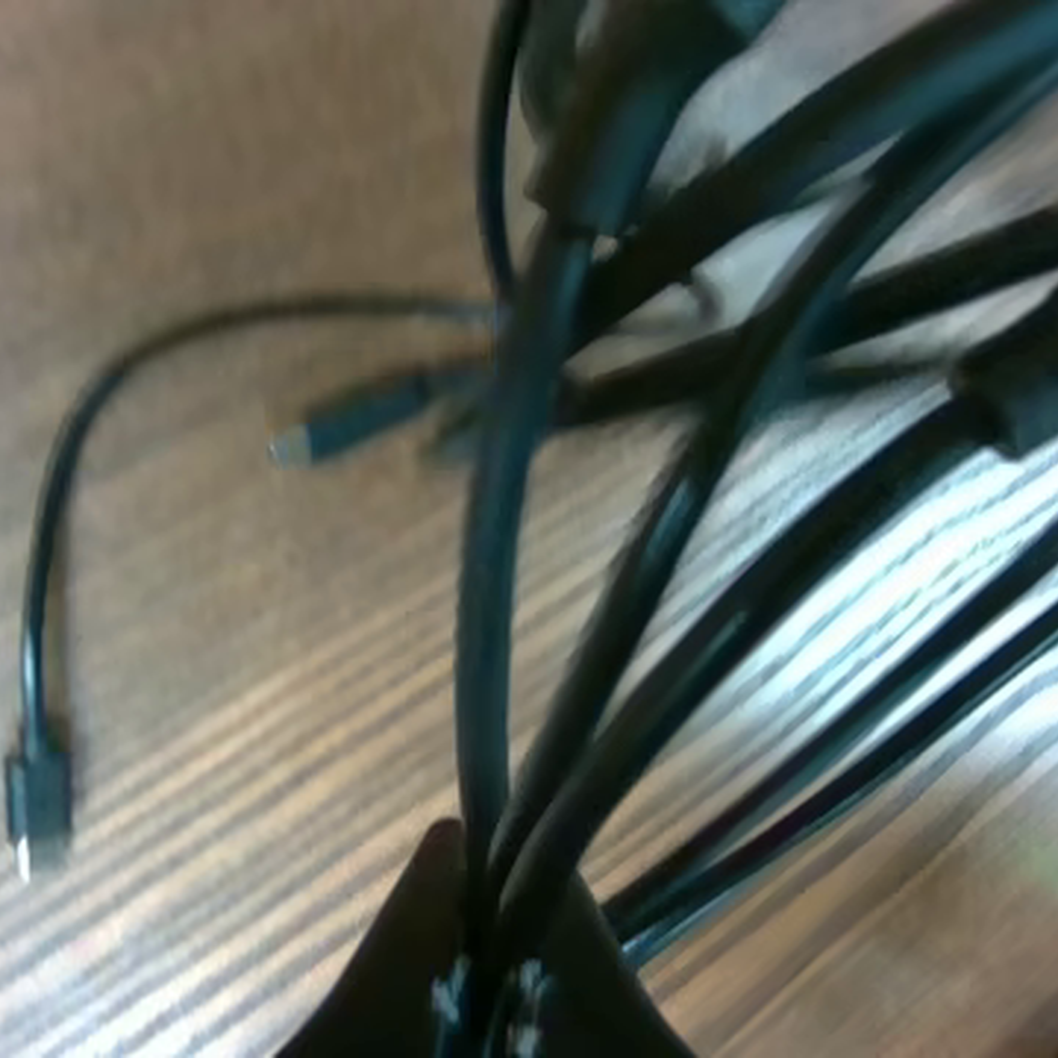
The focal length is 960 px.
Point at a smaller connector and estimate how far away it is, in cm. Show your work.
Location: (39, 797)
Edges: (39, 750), (39, 874)
Apparent span = 874 − 750 = 124 px
Actual span ≈ 2.3 cm
Distance from the camera = focal length × actual span ÷ apparent span = 960 × 2.3 ÷ 124 = 17.8 cm
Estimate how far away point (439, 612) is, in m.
0.193
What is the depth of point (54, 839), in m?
0.172
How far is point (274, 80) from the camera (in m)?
0.172
